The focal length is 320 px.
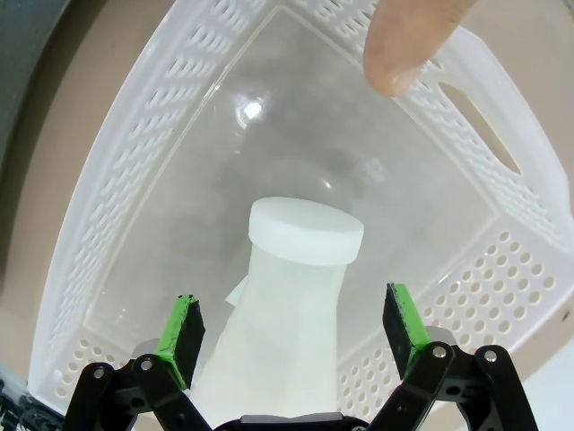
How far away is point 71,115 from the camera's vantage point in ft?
0.482

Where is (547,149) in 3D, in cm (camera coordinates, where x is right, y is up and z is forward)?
(9.9, 2.8, 9.3)

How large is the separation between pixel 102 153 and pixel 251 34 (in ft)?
0.292

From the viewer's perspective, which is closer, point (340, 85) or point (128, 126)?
point (128, 126)

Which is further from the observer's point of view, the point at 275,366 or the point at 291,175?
the point at 291,175

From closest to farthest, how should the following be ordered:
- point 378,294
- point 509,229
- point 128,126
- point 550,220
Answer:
1. point 128,126
2. point 550,220
3. point 509,229
4. point 378,294

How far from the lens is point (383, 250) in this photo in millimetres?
195

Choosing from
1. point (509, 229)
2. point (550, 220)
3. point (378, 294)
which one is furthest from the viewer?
point (378, 294)

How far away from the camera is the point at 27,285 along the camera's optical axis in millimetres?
200

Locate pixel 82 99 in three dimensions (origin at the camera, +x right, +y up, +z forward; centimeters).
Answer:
(-11.2, 6.7, 14.4)

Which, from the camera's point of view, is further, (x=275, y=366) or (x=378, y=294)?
(x=378, y=294)

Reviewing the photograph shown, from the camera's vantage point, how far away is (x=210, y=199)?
0.174 m

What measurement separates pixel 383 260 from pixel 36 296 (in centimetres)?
26.9

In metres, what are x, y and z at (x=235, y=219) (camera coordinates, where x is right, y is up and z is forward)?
(-0.029, 0.002, 0.180)

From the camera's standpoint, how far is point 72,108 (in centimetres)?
14.5

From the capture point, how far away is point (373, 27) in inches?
3.35

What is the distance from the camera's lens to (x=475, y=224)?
18.8cm

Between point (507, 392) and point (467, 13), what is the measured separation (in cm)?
17.6

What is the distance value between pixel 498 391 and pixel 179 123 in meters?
0.170

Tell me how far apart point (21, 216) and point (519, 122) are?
0.918 ft

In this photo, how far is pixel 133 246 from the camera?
0.185m

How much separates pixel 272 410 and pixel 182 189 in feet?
0.396

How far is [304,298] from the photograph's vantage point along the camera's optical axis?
0.134 meters
